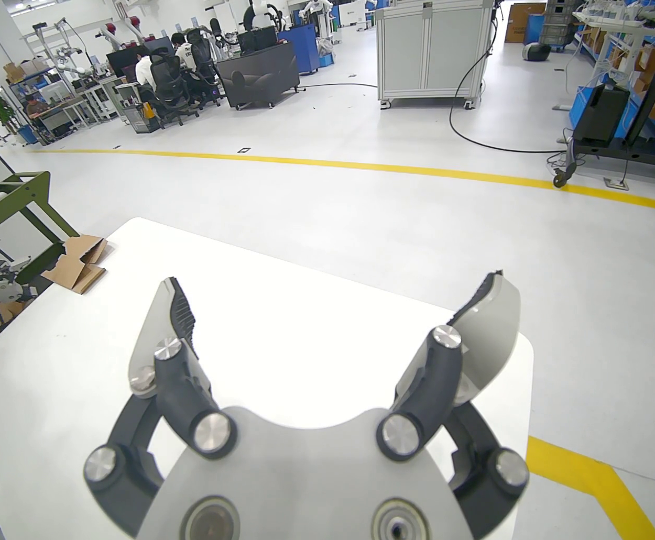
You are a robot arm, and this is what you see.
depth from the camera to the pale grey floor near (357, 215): 153.3 cm
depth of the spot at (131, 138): 246.5 cm
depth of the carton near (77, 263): 57.3 cm
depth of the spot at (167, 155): 216.3 cm
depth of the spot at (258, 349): 39.7 cm
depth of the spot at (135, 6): 327.0 cm
